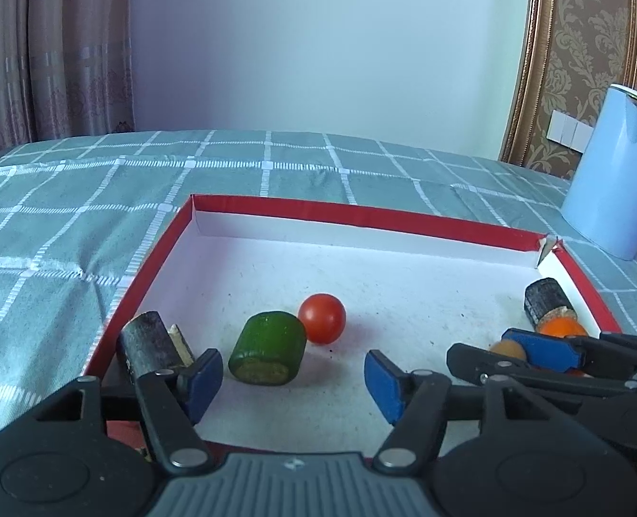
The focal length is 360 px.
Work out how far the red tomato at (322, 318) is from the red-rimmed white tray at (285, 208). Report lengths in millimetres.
108 mm.
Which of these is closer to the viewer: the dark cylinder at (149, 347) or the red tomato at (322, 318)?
The dark cylinder.
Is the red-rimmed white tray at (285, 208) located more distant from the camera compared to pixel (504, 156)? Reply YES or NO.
NO.
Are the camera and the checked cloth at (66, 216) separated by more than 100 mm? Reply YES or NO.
YES.
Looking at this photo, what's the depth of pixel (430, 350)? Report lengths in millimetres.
199 mm.
